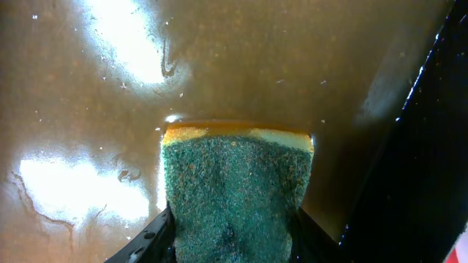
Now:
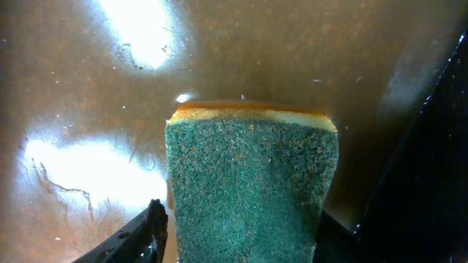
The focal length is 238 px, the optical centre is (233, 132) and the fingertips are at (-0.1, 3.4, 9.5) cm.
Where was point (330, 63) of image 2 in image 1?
[309, 83]
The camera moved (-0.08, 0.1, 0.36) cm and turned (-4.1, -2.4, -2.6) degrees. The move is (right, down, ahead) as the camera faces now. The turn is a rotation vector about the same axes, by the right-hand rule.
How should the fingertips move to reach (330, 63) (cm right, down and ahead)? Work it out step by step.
Match in image 1: (309, 83)
Lens distortion: small
Corrected for the turn = (309, 83) rotated by (4.1, 2.4, 2.6) degrees = (324, 68)
Shift in x = 324 - 330 = -6 px, too small to triangulate
Estimated depth ≈ 9.3 cm
Right of the camera = (x - centre x) × depth / focal length = (330 - 233) × 9.3 / 238 = 3.8 cm
Down from the camera = (y - centre y) × depth / focal length = (63 - 132) × 9.3 / 238 = -2.7 cm
From the fingertips = (right, down, depth) - fingertips = (3.8, -2.7, 9.3) - (-0.1, 3.4, 9.5) = (3.9, -6.1, -0.2) cm
Between the fingers? no
